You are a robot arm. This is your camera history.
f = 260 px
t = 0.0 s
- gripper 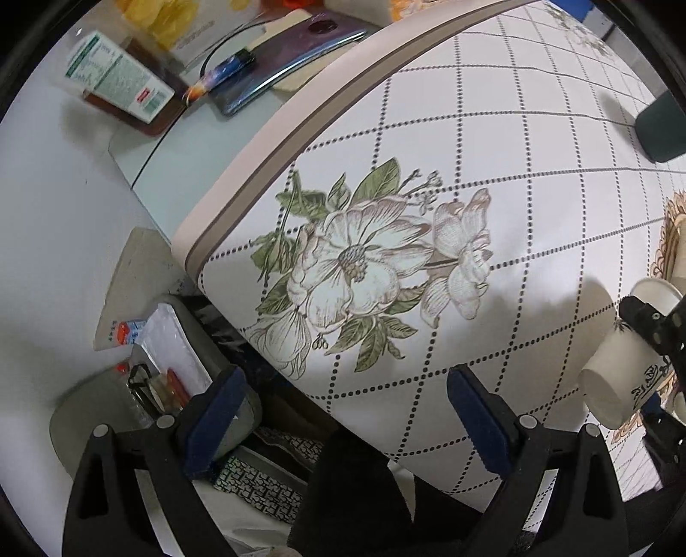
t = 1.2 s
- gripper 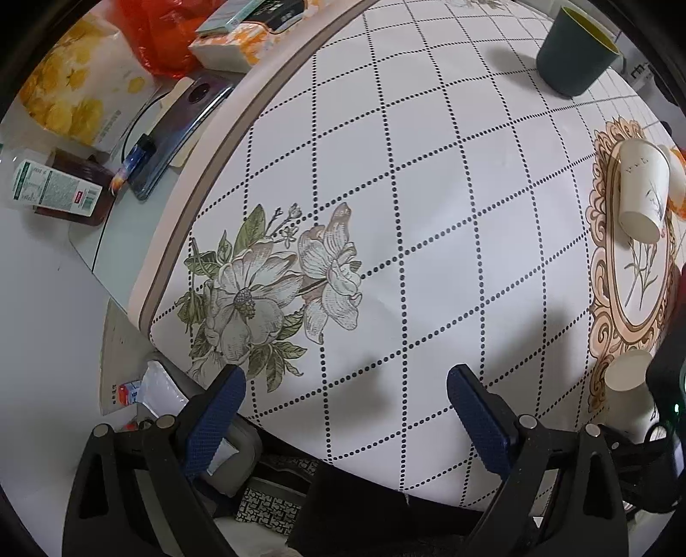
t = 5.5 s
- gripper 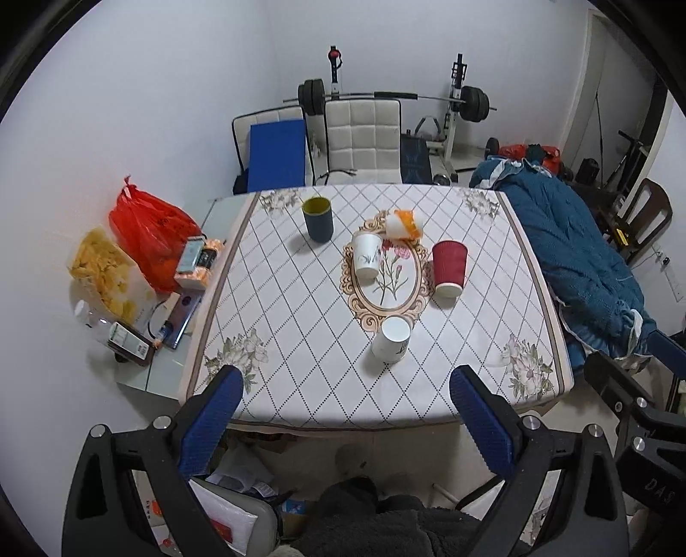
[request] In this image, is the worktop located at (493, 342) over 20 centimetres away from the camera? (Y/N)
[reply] Y
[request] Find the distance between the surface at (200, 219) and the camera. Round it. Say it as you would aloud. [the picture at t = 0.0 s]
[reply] Eighteen centimetres
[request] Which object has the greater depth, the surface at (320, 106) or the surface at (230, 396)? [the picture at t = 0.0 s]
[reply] The surface at (320, 106)
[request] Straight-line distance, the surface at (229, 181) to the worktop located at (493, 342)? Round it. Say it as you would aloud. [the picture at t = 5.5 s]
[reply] One hundred thirty-seven centimetres
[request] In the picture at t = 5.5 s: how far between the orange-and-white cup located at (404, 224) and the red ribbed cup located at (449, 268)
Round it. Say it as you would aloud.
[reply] Sixteen centimetres
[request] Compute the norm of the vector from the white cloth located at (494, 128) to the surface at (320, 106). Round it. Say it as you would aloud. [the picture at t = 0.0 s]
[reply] Fourteen centimetres
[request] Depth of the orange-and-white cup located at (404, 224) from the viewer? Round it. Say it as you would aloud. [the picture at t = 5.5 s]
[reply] Sixty-two centimetres
